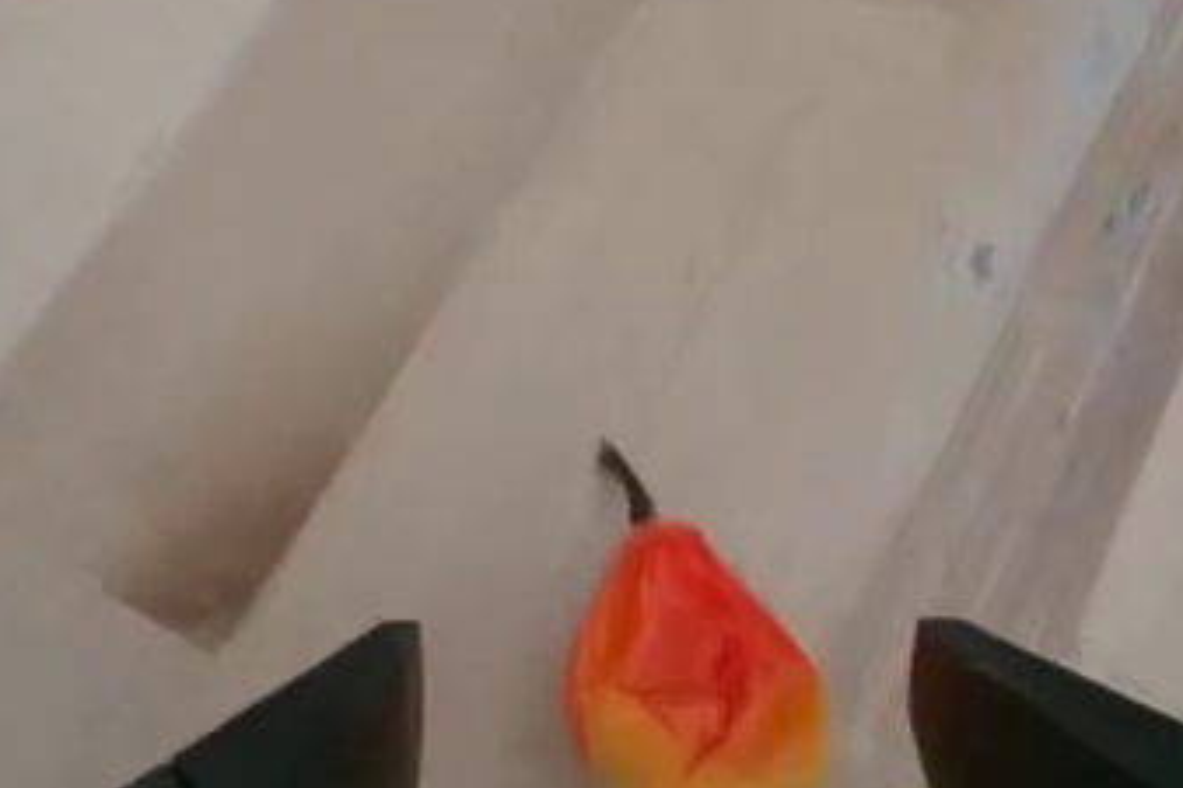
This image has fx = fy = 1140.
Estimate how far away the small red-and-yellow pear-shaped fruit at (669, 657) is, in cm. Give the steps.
True size ≈ 2.6 cm
Endpoints: (573, 743), (746, 590)
Apparent size = √((746 − 573)² + (743 − 590)²) = 231 px
Distance from the camera = focal length × true size ÷ apparent size = 1140 × 2.6 ÷ 231 = 12.8 cm
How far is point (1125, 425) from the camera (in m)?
0.155
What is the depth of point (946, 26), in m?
0.175
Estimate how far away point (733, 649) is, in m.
0.123
